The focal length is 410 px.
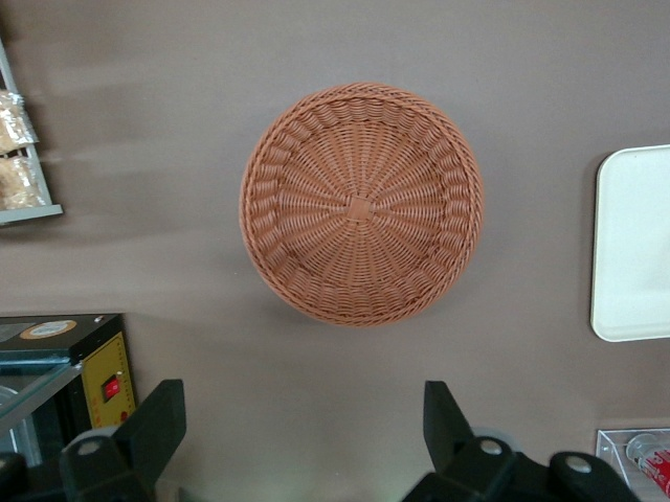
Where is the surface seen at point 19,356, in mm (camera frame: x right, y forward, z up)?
(-362, 459, -113)

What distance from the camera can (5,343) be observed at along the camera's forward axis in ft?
1.577

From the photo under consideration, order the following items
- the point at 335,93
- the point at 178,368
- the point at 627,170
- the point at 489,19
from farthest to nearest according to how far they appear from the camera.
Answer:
1. the point at 178,368
2. the point at 627,170
3. the point at 489,19
4. the point at 335,93

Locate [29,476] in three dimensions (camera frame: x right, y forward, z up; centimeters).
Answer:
(-7.7, 10.1, -5.5)

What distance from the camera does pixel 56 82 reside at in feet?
1.676

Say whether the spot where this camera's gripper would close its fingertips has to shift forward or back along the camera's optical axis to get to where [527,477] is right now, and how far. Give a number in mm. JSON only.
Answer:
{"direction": "back", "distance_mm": 64}

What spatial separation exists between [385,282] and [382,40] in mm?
306

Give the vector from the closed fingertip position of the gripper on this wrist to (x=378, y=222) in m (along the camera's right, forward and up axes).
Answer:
(0.065, 0.367, 0.097)

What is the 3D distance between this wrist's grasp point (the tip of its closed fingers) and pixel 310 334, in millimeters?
424

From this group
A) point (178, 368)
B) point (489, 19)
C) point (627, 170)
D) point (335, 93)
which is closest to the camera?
point (335, 93)

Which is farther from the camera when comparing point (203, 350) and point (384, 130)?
point (203, 350)

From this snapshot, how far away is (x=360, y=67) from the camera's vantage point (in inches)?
19.75

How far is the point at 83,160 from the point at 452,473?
0.597m

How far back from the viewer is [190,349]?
0.591 m

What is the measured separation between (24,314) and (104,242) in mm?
167

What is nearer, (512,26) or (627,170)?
(512,26)

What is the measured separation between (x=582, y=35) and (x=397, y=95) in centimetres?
24.9

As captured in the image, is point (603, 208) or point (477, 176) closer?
point (477, 176)

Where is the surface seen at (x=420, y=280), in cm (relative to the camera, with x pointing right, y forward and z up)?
(10.7, 53.0, -3.2)

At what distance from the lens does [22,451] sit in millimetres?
459

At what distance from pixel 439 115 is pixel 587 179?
0.760 ft

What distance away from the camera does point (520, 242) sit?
54.9cm

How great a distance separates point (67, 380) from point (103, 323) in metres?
0.094

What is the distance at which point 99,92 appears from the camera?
20.18 inches

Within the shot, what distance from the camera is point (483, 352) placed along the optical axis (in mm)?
585

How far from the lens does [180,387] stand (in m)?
0.150

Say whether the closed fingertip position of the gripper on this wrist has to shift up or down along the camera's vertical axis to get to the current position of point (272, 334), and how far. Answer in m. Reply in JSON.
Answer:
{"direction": "down", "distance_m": 0.059}
